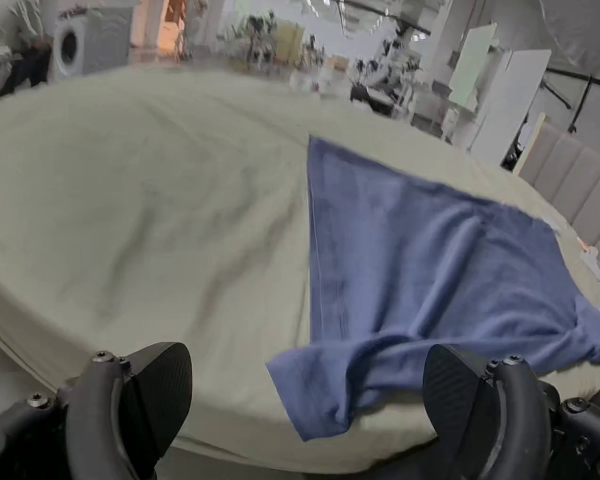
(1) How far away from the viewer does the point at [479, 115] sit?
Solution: About 298.4 cm
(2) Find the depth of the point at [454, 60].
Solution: About 433.8 cm
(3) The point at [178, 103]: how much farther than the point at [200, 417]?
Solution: About 37.9 cm
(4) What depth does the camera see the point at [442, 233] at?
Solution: About 33.5 cm
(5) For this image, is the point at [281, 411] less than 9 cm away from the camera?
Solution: No
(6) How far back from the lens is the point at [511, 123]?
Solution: About 217.8 cm
